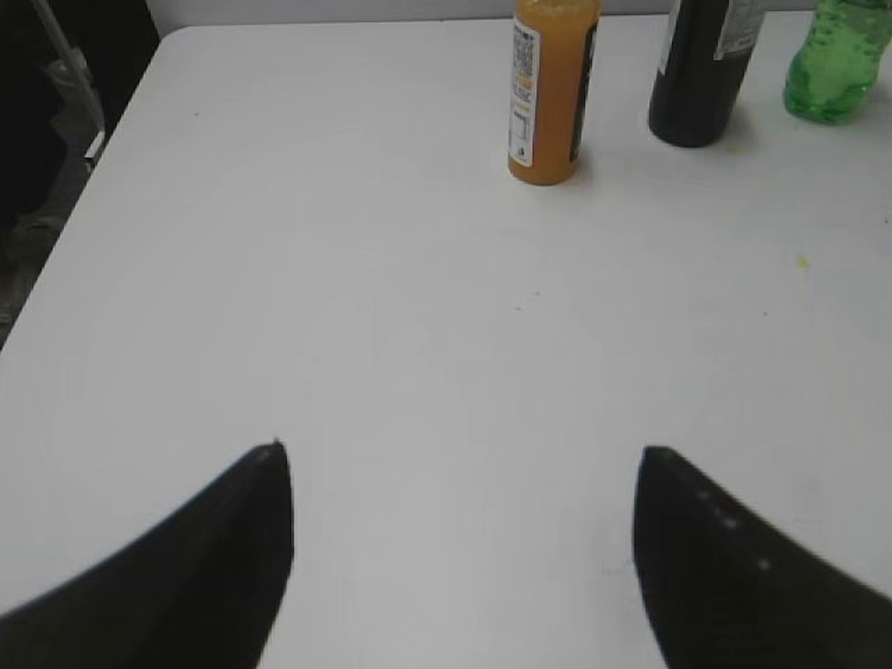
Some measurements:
Is there a wine bottle in this image? -> yes
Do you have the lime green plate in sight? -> no
